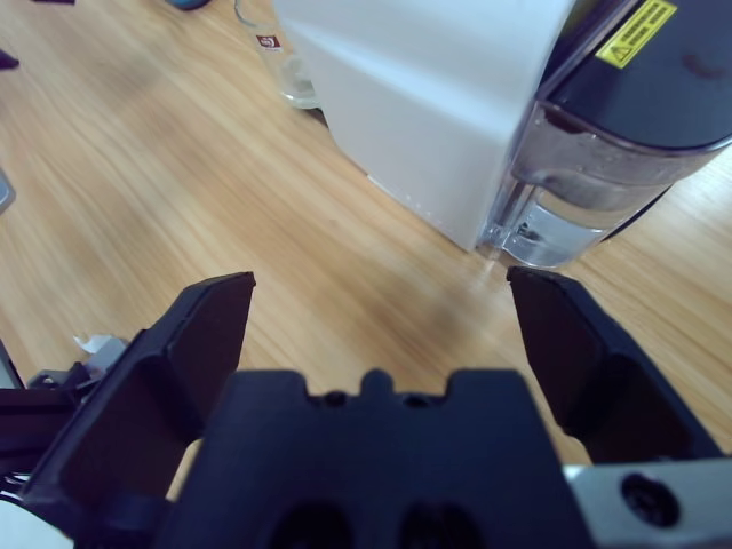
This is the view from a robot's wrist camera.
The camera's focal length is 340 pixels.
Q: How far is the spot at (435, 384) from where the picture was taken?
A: 26.9 centimetres
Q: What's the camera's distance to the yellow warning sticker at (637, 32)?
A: 13.5 centimetres
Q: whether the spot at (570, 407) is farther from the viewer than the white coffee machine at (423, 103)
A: No
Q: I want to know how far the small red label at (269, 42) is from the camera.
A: 25.9 centimetres
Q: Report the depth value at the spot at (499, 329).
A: 27.4 centimetres
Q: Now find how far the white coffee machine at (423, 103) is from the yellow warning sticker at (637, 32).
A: 9.5 centimetres
